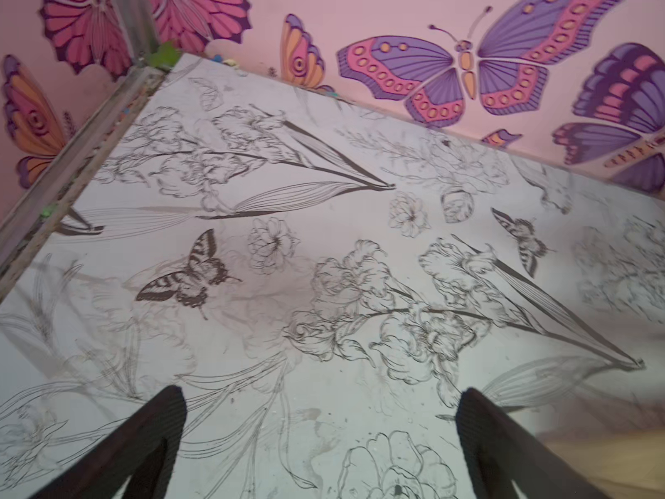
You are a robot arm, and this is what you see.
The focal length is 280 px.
Is the spot at x=97, y=337 at less than 0.6m from the camera?
A) No
B) Yes
=> B
What distance separates the spot at x=362, y=285 from the camera?
A) 0.304m
B) 0.807m
C) 0.496m
=> A
What's the range from the camera to the spot at x=373, y=166?
A) 0.385m
B) 0.768m
=> A
From the camera's point of view, how much farther is the spot at x=432, y=128 than the spot at x=410, y=205?
A) 0.020m
B) 0.059m
C) 0.034m
D) 0.101m
=> D
Is the spot at x=609, y=402 further away from the camera than the spot at x=528, y=450?
A) Yes
B) No
=> A
The spot at x=609, y=402 from the spot at x=432, y=128, distance?
A) 0.226m
B) 0.396m
=> B
